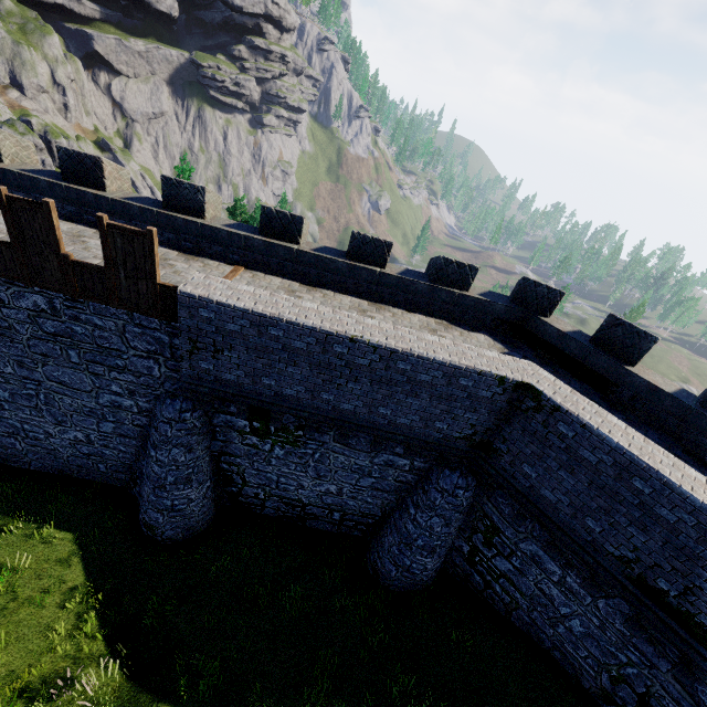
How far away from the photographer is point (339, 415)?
30.3 feet

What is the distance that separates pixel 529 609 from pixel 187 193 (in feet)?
51.4

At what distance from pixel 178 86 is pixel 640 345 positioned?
9314cm

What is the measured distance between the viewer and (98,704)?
26.6 ft

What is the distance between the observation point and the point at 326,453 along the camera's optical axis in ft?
35.8

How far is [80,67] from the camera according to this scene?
62.5 m

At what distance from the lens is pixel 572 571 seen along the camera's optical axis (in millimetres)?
8891

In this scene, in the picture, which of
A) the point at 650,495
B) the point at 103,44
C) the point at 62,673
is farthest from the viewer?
the point at 103,44

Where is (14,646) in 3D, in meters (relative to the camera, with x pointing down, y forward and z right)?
(7.11, 8.57, -8.21)

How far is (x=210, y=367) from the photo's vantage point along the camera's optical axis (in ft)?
28.7

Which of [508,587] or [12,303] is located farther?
[508,587]

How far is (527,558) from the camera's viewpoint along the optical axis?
32.1 ft

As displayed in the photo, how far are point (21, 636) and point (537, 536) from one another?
13322mm

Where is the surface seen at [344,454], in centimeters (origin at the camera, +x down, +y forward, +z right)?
(311, 1088, -29)

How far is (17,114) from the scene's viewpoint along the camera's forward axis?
52500 mm

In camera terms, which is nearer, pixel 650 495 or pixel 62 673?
pixel 650 495

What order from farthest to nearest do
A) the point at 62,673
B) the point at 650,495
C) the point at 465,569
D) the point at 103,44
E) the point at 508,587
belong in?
the point at 103,44 → the point at 465,569 → the point at 508,587 → the point at 62,673 → the point at 650,495

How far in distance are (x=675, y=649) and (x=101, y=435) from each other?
1594 centimetres

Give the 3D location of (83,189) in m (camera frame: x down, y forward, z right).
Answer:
(-4.87, 10.49, -8.02)

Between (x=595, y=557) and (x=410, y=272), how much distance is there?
8.96m

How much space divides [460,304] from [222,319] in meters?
7.55

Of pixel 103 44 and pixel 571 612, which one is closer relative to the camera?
pixel 571 612

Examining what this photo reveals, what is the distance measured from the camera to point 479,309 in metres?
11.8
